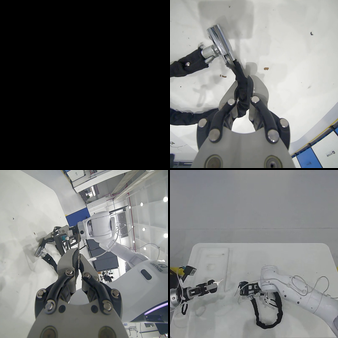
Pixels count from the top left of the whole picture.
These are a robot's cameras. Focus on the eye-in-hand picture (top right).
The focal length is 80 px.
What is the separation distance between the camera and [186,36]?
0.092 meters

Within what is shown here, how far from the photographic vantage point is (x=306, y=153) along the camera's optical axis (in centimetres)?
332.0

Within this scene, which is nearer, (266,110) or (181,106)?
(266,110)

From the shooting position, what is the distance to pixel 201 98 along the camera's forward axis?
16.0cm

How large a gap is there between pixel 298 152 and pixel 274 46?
17.190ft

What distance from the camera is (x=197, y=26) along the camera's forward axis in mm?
89

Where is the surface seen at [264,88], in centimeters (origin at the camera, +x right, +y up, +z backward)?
(1.1, -0.5, -9.0)

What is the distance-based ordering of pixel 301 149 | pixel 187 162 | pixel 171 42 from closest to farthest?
pixel 171 42 < pixel 187 162 < pixel 301 149

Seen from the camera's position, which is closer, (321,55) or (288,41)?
(288,41)

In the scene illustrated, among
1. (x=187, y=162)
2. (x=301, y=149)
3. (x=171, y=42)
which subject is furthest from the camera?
(x=301, y=149)

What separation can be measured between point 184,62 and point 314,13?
7.98 inches

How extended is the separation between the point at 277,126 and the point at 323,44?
16.8cm

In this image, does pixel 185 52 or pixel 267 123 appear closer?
pixel 267 123

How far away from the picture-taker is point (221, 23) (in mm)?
94

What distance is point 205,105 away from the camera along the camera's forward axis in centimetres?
17.5

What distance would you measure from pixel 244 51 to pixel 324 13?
0.448ft

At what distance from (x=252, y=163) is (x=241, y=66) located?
4.79 inches

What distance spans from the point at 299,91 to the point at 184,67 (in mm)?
248

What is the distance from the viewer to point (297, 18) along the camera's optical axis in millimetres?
108

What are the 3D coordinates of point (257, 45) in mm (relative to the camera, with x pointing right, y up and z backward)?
(5, 60, -121)

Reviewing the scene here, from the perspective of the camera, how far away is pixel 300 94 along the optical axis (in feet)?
0.727

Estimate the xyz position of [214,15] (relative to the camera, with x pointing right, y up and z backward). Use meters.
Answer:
(-0.049, 0.085, -0.086)

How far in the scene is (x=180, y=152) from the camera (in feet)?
6.309
